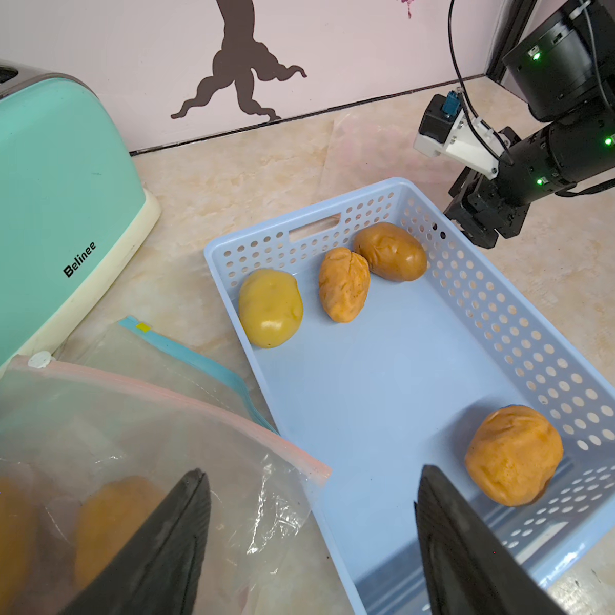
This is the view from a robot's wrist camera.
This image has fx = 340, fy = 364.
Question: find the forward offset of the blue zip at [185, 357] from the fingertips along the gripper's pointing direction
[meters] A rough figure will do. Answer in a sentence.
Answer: Counting only the direction the gripper points, the blue zip at [185, 357] is ahead of the jaw tips by 0.23 meters.

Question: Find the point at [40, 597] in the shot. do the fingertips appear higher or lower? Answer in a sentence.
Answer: In the shot, the fingertips appear higher than the point at [40, 597].

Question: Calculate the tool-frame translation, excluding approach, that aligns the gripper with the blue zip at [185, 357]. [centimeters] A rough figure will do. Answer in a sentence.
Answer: Move the gripper 13 centimeters to the left and 12 centimeters down.

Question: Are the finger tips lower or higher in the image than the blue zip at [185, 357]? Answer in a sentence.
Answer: In the image, the finger tips appear lower than the blue zip at [185, 357].

